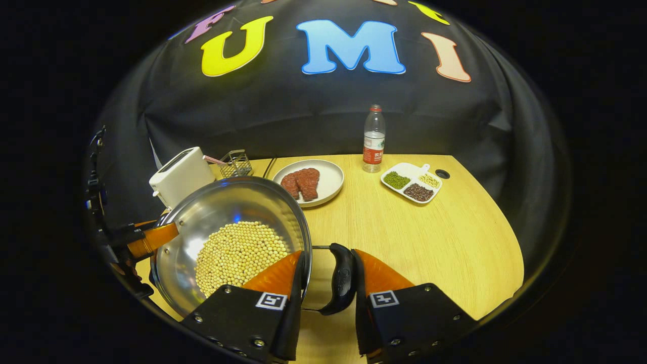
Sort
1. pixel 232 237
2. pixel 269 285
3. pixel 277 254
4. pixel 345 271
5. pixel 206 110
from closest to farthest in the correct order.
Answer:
1. pixel 269 285
2. pixel 345 271
3. pixel 277 254
4. pixel 232 237
5. pixel 206 110

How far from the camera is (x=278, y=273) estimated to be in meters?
0.096

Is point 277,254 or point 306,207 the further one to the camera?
point 306,207

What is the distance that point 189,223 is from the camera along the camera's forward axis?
0.203 meters

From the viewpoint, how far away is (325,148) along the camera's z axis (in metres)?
0.600

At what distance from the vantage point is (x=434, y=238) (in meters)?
0.266

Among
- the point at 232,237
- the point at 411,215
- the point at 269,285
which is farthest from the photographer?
the point at 411,215

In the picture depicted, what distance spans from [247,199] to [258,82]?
48.5 centimetres

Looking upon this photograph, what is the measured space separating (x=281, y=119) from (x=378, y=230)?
0.508 meters

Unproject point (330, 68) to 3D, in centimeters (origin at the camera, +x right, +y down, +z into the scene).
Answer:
(2.1, -43.2, 39.5)

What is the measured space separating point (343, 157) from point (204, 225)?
50.5 centimetres

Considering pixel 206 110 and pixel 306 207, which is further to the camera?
pixel 206 110

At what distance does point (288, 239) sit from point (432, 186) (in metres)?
0.403

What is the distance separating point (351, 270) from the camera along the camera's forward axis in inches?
4.01

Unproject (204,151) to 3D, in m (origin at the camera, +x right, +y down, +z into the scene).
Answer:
(-0.566, -0.185, 0.597)

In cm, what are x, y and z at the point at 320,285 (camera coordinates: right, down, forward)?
(-0.6, 18.7, 22.2)

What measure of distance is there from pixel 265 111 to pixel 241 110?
4.03 inches

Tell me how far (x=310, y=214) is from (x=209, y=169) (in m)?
0.432

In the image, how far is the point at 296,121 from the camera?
20.91 inches

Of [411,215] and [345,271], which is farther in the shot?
[411,215]

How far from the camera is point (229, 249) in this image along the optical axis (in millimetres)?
198

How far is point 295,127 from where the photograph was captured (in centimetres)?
54.7

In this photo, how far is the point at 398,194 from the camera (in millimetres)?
397
